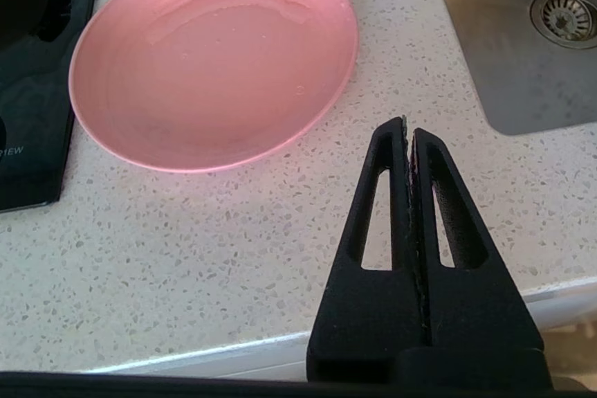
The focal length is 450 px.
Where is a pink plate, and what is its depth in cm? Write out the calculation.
Pixel: (215, 55)
Endpoints: (75, 113), (351, 7)
Apparent size = sqrt((351 - 75)**2 + (113 - 7)**2) = 296 px
Real size ~ 20.5 cm
Depth = focal length * real size / apparent size = 450 * 20.5 / 296 = 31.2 cm
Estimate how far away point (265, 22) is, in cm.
35.6
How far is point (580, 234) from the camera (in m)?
0.27
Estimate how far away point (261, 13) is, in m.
0.36
